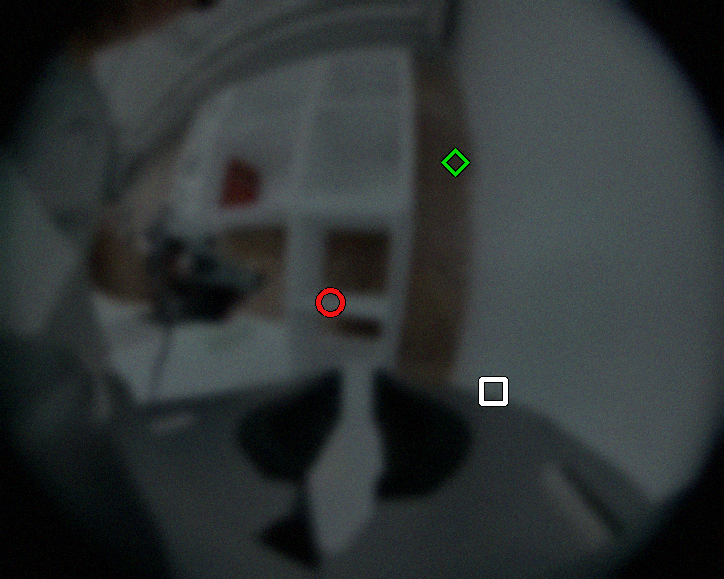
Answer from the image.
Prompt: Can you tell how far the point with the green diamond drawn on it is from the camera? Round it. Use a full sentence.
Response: Looking through the camera, the point with the green diamond drawn on it is about 23 inches away.

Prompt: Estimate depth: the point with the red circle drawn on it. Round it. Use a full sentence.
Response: The camera sees the point with the red circle drawn on it at a depth of 18 inches.

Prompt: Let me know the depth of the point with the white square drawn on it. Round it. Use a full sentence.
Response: The picture puts the point with the white square drawn on it at a depth of 15 inches.

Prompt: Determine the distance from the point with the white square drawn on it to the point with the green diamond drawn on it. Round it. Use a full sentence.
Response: Straight-line distance, the point with the white square drawn on it to the point with the green diamond drawn on it: 34 inches.

